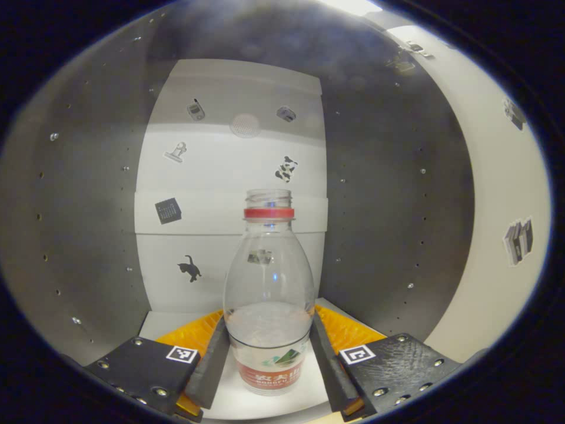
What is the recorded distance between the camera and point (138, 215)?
249 mm

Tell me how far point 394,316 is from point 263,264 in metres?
0.252

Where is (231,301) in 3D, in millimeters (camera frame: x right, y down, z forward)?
(-31, 62, 99)

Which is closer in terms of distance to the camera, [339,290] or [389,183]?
[389,183]

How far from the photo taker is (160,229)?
26.8cm

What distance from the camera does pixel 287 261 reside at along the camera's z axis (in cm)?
10.3

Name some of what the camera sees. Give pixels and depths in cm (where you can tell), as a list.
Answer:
- bottle (269, 294): 9.4 cm
- cabinet (88, 235)
- white back panel (229, 171): 31.4 cm

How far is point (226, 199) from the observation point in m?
0.312

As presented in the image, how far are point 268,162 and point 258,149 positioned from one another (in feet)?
0.115

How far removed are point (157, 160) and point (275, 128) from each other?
235 mm

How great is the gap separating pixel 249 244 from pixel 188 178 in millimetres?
244

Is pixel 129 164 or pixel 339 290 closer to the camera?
pixel 129 164

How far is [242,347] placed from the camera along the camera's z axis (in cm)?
9.2

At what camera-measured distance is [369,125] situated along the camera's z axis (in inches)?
10.41

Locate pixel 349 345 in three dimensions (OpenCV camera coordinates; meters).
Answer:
(0.040, 0.086, 0.076)

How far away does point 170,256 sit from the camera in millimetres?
277

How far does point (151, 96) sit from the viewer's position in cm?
21.5

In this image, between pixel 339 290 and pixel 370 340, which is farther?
pixel 339 290
